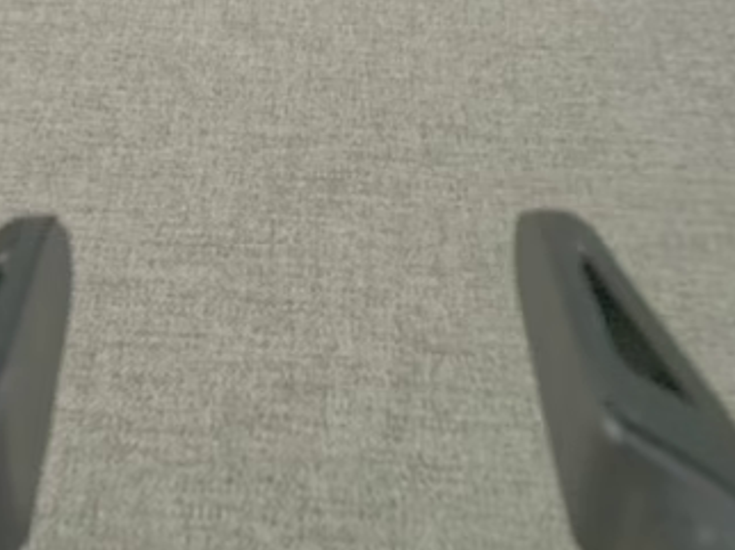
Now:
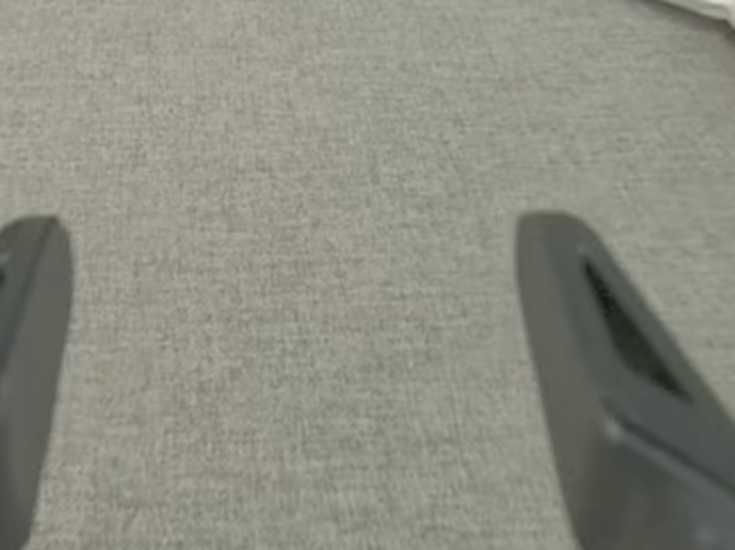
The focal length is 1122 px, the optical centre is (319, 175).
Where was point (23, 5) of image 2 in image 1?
out of view
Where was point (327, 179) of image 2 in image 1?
[609, 62]
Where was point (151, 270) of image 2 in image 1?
[438, 134]
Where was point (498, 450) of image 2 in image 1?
out of view
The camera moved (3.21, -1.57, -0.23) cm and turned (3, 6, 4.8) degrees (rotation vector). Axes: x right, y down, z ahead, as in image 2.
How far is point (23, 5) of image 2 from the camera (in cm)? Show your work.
Match in image 1: out of view, so can't triangulate
Depth ≈ 29.3 cm
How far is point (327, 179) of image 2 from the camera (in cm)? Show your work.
Match in image 1: (609, 62)
Lens distortion: small
With the camera's turn undone = (609, 62) rotated by (-3, -6, -4.8) degrees = (478, 104)
Disparity in x = 478 - 327 = 151 px
Pixels from centre = 478 - 319 = 159 px
Depth = (focal length × move right - pixels from centre × move ahead) / disparity = (1122 × 3.21 - 159 × (-0.23)) / 151 = (3601.62 - (-36.57)) / 151 = 3638.19 / 151 = 24.1 cm
